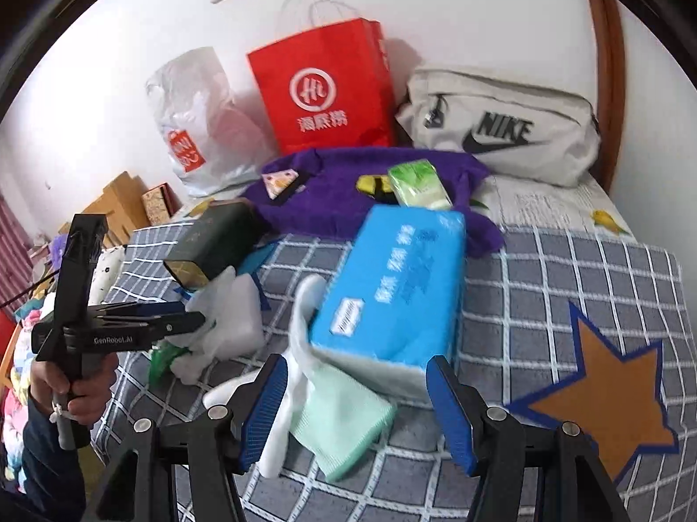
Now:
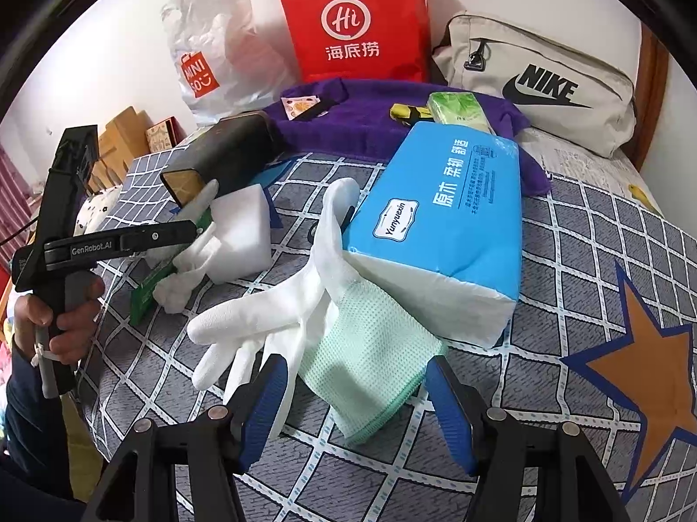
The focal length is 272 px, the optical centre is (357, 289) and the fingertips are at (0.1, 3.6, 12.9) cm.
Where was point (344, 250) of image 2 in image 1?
[310, 345]
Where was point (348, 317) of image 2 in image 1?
[320, 390]
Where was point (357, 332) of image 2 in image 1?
[328, 400]
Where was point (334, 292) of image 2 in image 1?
[308, 373]
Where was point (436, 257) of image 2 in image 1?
[377, 345]
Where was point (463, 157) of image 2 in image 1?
[406, 246]
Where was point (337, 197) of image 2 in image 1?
[304, 301]
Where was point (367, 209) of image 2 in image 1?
[328, 305]
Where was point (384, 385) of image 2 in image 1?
[350, 437]
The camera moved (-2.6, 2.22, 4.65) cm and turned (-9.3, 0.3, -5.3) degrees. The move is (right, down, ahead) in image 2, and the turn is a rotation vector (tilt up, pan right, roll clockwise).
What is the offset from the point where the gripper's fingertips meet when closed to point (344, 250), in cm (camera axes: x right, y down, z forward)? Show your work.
In image 1: (310, 345)
Lens distortion: small
Corrected for the turn = (310, 345) rotated by (9.3, -0.3, 5.3) degrees = (307, 296)
Disparity in y = 296 - 250 = 46 px
Pixels from centre = 296 - 289 = 7 px
Depth = (focal length * move down - pixels from centre * move ahead) / disparity = (272 * 2.22 - 7 * 4.65) / 46 = (603.84 - 32.55) / 46 = 571.29 / 46 = 12.4 cm
Right of the camera = (x - centre x) * depth / focal length = (344 - 357) * 12.4 / 272 = -0.6 cm
Down from the camera = (y - centre y) * depth / focal length = (250 - 289) * 12.4 / 272 = -1.8 cm
From the fingertips = (right, down, depth) - fingertips = (-0.6, -1.8, 12.4) - (0.1, 3.6, 12.9) = (-0.7, -5.4, -0.5) cm
Is that point where the fingertips would close? no
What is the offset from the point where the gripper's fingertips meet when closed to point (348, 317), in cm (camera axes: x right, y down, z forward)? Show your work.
In image 1: (320, 390)
Lens distortion: small
Corrected for the turn = (320, 390) rotated by (9.3, -0.3, 5.3) degrees = (313, 339)
Disparity in x = 313 - 348 = -35 px
Pixels from centre = 313 - 357 = -44 px
Depth = (focal length * move right - pixels from centre * move ahead) / disparity = (272 * (-2.6) - (-44) * 4.65) / (-35) = (-707.2 - (-204.6)) / (-35) = -502.6 / (-35) = 14.4 cm
Right of the camera = (x - centre x) * depth / focal length = (348 - 357) * 14.4 / 272 = -0.5 cm
Down from the camera = (y - centre y) * depth / focal length = (317 - 289) * 14.4 / 272 = 1.5 cm
From the fingertips = (right, down, depth) - fingertips = (-0.5, 1.5, 14.4) - (0.1, 3.6, 12.9) = (-0.6, -2.1, 1.5) cm
Is that point where the fingertips would close? no
